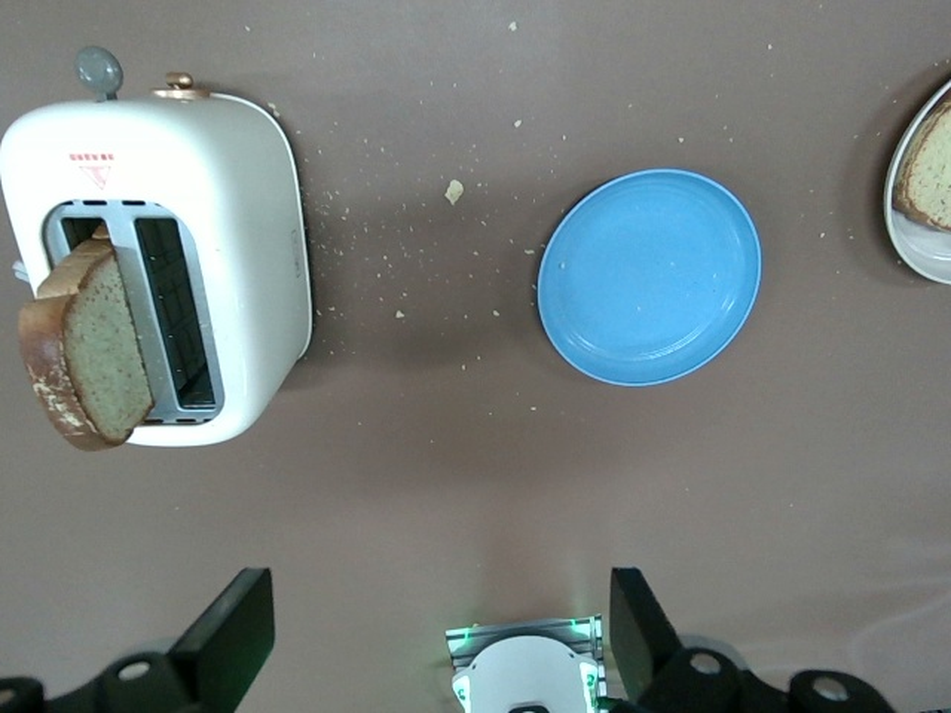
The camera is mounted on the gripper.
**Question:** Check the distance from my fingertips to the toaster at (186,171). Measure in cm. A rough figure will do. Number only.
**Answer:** 28

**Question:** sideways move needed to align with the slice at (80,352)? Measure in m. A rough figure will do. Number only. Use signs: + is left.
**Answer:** +0.20

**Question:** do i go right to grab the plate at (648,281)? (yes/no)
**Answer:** Yes.

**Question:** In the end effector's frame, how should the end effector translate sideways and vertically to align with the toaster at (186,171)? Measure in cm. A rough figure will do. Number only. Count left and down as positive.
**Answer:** [+16, -16]

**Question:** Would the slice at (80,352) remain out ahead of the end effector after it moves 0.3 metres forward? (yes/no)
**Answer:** No.

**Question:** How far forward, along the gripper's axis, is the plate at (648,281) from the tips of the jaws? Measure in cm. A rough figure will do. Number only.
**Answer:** 37

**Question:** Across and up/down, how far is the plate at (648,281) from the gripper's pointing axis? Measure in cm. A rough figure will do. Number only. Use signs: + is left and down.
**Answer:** [-16, -10]

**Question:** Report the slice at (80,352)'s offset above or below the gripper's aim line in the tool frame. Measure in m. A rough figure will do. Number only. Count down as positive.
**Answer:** -0.05

